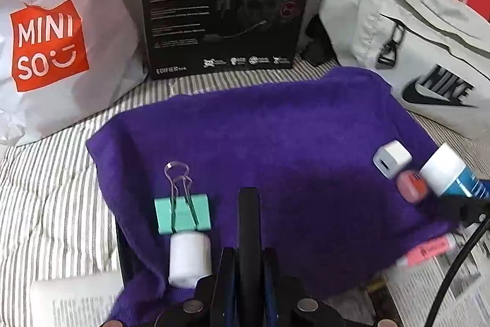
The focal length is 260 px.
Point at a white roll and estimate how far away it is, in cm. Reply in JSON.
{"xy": [189, 260], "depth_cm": 16.0}
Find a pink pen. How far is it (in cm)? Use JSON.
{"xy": [428, 249], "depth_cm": 19.4}
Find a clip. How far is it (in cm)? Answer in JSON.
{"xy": [182, 212], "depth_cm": 19.4}
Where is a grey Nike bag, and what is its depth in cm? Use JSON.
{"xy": [426, 64], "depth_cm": 26.4}
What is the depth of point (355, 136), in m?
0.281
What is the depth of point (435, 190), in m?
0.162
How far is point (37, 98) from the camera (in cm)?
19.4
